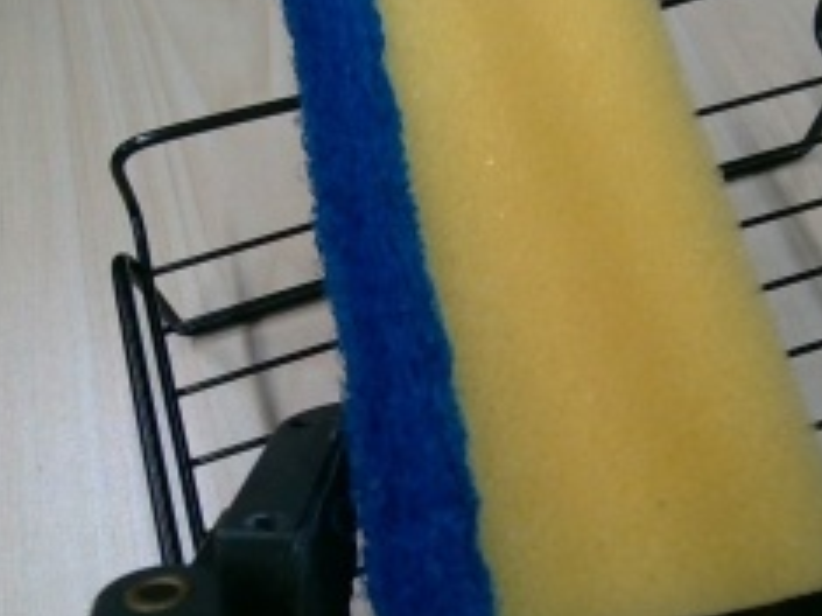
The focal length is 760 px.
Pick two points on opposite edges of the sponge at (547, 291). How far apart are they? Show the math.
Physical size: about 3.3 cm
Opposite edges: (342, 335), (739, 250)
Size in pixels = sqrt((739 - 342)^2 + (335 - 250)^2) = 406 px
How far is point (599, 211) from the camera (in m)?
0.06
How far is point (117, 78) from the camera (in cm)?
26.3
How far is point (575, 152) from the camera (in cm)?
6.4
